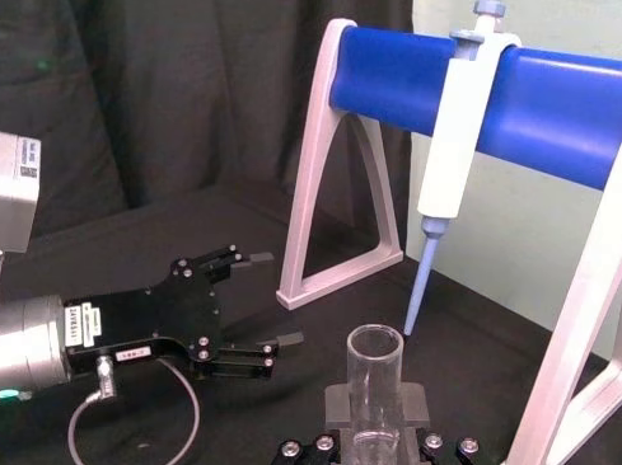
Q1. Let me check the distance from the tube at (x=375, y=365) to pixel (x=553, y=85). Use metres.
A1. 0.234

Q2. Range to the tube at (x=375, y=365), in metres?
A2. 0.139

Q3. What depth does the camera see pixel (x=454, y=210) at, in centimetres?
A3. 33.8

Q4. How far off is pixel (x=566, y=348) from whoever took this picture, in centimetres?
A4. 29.1

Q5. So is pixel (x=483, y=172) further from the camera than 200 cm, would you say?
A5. No

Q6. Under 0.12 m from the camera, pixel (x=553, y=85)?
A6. No

